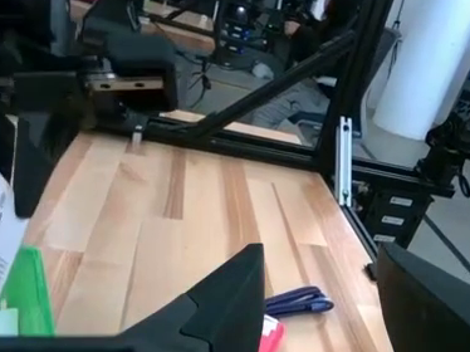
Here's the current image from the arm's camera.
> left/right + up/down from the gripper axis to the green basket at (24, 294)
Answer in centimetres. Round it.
Left: 19 centimetres, then down: 10 centimetres
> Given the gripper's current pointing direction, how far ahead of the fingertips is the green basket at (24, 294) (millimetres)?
131 millimetres
